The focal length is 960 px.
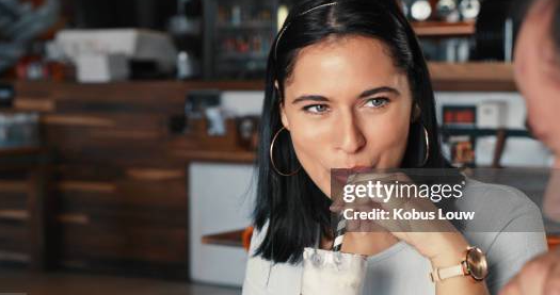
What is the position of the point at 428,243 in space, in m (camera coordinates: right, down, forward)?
(0.13, 0.08, 0.83)

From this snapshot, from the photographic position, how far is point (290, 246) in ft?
4.41

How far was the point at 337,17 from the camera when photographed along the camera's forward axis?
1.14 meters

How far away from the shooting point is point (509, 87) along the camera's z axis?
16.4ft

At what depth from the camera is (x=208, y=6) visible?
344 inches

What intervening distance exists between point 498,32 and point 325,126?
4138 mm

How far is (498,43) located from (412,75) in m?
4.00

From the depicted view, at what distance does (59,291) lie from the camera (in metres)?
6.01

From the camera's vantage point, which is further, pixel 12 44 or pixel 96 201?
pixel 12 44

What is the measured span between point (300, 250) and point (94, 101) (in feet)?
17.9

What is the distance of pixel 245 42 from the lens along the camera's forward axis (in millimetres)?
8806

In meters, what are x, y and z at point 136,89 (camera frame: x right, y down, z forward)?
(-0.96, -0.39, 6.39)

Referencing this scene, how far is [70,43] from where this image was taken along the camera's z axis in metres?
7.69

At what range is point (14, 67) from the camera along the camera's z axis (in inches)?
369

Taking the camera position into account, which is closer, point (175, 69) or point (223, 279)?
point (223, 279)

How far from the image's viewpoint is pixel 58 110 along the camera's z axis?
669 cm

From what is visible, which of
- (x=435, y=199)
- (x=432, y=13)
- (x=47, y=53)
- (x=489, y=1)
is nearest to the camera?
(x=435, y=199)

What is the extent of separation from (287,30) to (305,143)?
21 centimetres

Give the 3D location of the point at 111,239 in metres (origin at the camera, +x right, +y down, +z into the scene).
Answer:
(-1.16, 0.63, 6.59)

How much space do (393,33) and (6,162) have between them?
5.55 meters

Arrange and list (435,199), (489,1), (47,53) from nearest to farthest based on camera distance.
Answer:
(435,199) → (489,1) → (47,53)

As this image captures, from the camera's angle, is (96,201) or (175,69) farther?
(175,69)

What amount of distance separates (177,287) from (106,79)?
5.20 ft
